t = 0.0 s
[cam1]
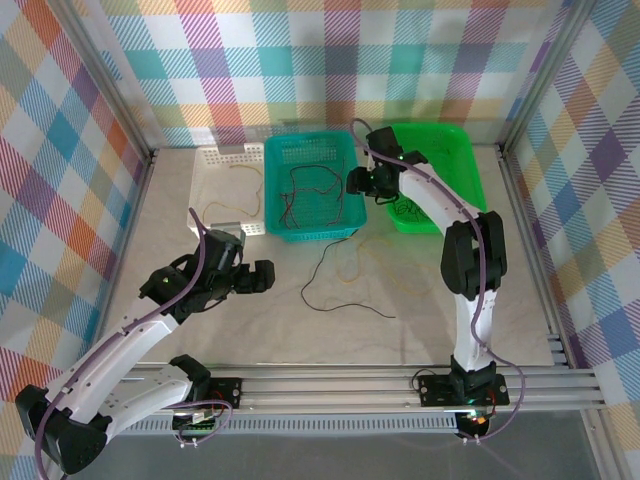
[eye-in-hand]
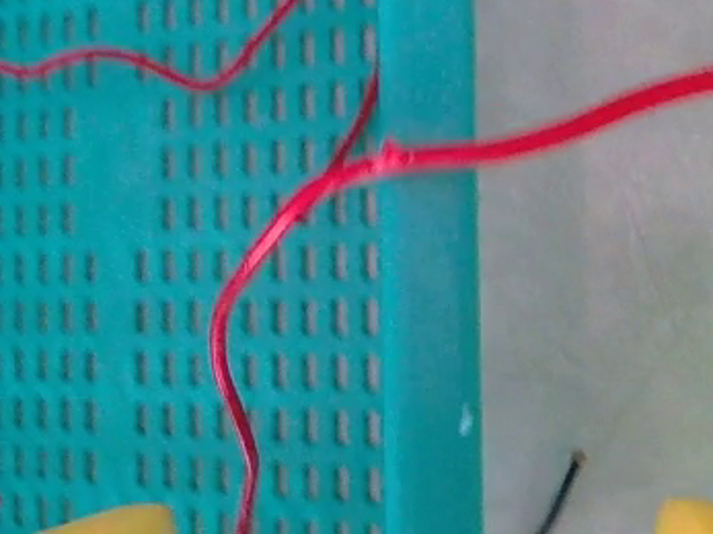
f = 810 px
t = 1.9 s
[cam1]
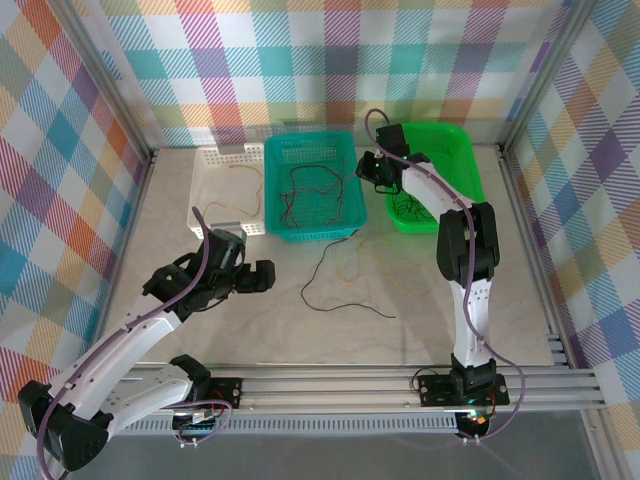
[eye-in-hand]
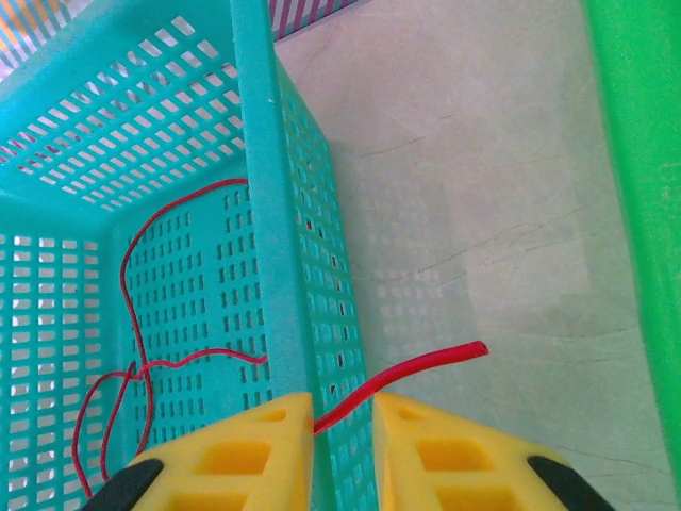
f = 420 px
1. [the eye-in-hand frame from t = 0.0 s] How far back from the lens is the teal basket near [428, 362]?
Around 10.9 centimetres.
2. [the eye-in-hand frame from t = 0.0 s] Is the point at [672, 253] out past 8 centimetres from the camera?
yes
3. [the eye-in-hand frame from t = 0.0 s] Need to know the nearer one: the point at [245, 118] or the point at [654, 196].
The point at [654, 196] is the nearer one.
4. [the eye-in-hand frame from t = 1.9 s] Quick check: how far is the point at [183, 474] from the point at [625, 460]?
I'd say 16.5 centimetres.
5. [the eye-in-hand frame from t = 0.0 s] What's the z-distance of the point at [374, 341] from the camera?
21.7 centimetres.
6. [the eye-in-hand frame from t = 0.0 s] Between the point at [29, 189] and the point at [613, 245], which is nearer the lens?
Looks like the point at [613, 245].
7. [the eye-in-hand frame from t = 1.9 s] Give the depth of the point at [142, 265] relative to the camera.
Around 29.6 centimetres.
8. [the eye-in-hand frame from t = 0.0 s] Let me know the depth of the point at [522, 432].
About 20.9 centimetres from the camera.
